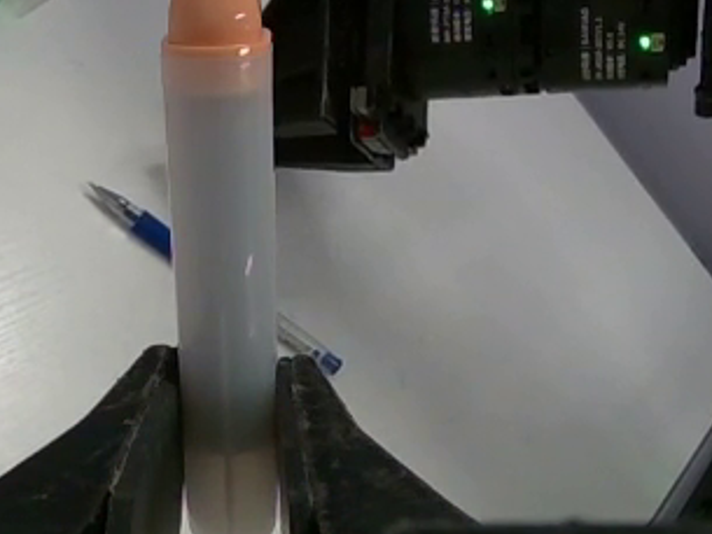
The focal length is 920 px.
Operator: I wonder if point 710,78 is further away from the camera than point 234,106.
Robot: Yes.
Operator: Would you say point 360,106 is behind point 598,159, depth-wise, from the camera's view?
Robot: No.
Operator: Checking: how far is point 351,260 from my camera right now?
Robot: Roughly 46.7 centimetres.
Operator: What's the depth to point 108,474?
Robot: Roughly 9.0 centimetres.
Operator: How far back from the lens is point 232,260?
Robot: Roughly 11.8 centimetres.
